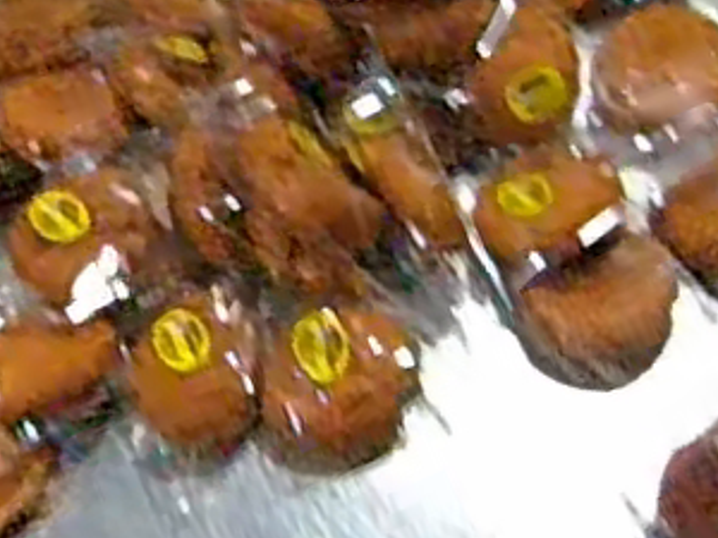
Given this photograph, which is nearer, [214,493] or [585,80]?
[214,493]

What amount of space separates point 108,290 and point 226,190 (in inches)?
3.72

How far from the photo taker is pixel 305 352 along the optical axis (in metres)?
0.796

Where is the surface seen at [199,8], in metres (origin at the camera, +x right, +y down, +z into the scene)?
(-0.104, -0.171, 0.880)

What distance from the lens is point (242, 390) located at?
0.803 m

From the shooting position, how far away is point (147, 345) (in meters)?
0.818

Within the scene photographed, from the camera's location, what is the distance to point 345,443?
31.20 inches

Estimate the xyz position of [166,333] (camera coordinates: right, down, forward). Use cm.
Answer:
(-11.6, 3.9, 81.7)

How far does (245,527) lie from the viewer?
0.785 m

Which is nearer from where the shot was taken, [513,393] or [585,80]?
[513,393]

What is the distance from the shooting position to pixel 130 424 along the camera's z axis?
812 mm

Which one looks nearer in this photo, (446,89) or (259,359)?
(259,359)

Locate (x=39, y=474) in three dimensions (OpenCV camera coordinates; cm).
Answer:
(-18.9, 12.1, 80.5)

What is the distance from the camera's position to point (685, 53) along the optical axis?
3.002ft

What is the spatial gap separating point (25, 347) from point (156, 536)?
13.9cm

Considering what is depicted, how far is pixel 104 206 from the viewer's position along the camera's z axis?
829 mm

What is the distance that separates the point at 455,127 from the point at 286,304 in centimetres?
18.4

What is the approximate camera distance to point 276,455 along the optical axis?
2.615 ft

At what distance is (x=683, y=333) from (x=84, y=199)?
0.377 m

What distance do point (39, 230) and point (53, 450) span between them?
0.431 feet

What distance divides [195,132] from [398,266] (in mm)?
149
